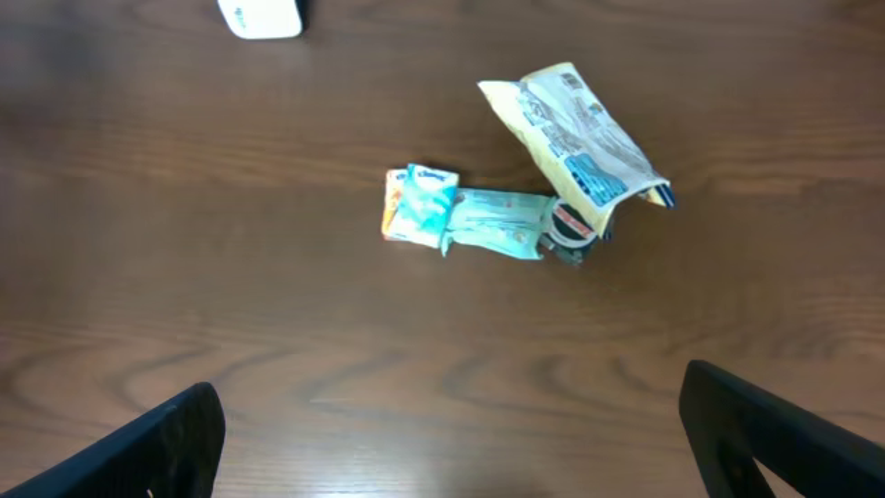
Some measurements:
- To get my fingers lined up with the pale snack bag at 595,165, which way and how far do I move sideways? Use cm.
- Right by 15.1cm
- In the direction the gripper is pointing, how far off is the pale snack bag at 595,165? Use cm.
- 36.3cm
